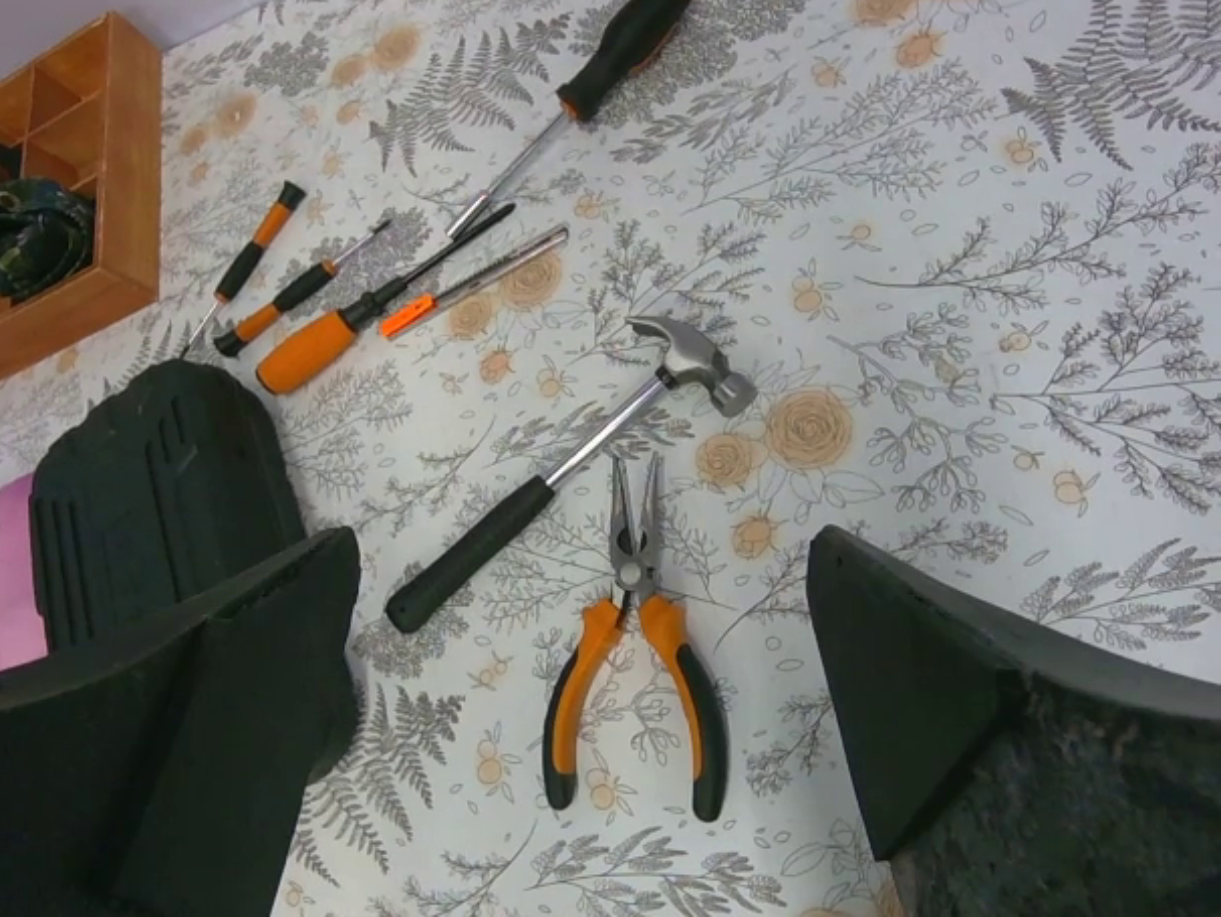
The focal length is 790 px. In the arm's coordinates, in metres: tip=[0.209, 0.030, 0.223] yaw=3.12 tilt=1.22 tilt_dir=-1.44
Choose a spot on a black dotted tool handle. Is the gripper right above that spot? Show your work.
Black dotted tool handle: at (426, 593)
Where the gripper would land: (776, 632)
Gap right in the picture ≈ -0.170 m
Gap up in the picture ≈ 0.023 m
Picture right, in the arm's axes = (cos(yaw), sin(yaw)) = (cos(3.12), sin(3.12)) = (-1.000, 0.022)
Picture up, in the arm's axes = (-sin(yaw), cos(yaw)) = (-0.022, -1.000)
Move = gap right × picture right + gap up × picture up = -0.170 × (-1.000, 0.022) + 0.023 × (-0.022, -1.000) = (0.169, -0.027) m
New position = tip + move = (0.209, 0.030) + (0.169, -0.027) = (0.378, 0.003) m
Distance to move = √(0.169² + (-0.027)²) = 0.171 m
Lined up (within 0.02 m)? 0.171 ≥ 0.02, so no
